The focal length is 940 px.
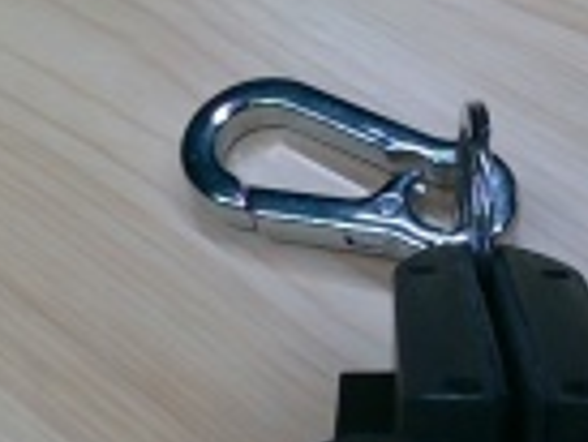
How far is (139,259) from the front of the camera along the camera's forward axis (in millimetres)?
132

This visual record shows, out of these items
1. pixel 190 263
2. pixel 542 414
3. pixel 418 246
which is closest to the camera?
pixel 542 414

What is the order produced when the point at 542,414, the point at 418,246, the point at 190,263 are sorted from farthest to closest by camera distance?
1. the point at 190,263
2. the point at 418,246
3. the point at 542,414

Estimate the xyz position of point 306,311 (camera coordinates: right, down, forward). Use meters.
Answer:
(0.002, 0.012, 0.124)

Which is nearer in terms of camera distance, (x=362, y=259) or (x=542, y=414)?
(x=542, y=414)

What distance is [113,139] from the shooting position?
143 millimetres

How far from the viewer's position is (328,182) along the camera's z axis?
0.13 metres

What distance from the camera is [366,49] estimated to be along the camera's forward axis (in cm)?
14.5

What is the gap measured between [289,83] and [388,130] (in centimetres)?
2.6

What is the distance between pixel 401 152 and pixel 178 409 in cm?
4.3

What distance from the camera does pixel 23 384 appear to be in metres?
0.13

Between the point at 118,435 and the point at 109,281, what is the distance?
0.073ft

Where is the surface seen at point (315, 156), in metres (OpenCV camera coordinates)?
(0.004, -0.009, 0.136)

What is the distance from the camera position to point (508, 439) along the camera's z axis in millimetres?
78

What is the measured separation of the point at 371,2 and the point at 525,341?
0.08 m

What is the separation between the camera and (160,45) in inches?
5.96

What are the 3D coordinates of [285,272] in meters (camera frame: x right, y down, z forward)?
(-0.001, 0.007, 0.128)

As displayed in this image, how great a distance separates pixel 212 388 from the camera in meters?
0.12

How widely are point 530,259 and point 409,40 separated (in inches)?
2.28

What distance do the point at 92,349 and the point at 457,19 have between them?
0.241ft

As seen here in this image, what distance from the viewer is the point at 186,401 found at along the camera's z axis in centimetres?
12.1

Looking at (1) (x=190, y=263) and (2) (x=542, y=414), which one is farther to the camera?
(1) (x=190, y=263)
